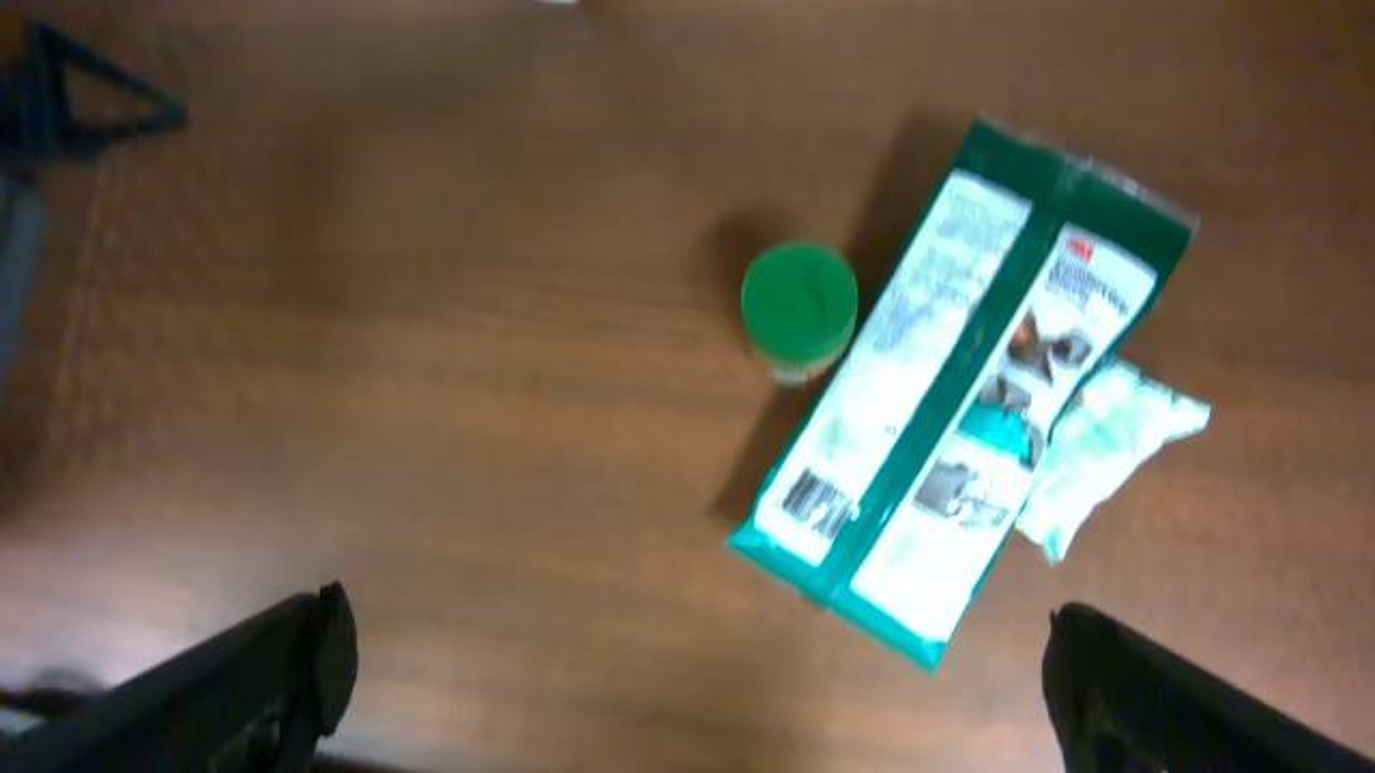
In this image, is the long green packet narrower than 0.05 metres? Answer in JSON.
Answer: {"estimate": false}
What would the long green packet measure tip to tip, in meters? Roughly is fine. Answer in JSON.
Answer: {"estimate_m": 0.30}
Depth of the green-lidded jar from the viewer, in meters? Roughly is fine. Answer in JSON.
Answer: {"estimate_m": 0.40}
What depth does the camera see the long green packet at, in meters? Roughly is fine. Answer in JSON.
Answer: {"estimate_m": 0.40}
